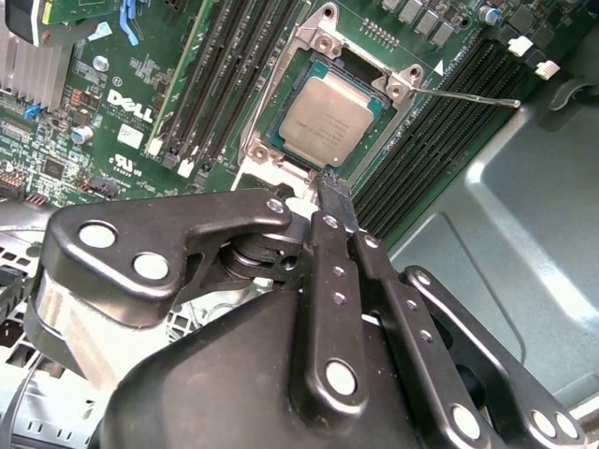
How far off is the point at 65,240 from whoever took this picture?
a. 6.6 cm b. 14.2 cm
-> a
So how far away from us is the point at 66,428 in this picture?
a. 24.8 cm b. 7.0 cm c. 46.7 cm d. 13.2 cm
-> a
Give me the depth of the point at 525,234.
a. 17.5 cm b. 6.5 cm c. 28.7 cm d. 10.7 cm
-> a
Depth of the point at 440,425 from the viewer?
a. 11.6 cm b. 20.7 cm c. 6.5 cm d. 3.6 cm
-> c
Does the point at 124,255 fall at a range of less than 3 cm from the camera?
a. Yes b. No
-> b
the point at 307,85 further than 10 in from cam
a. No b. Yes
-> a
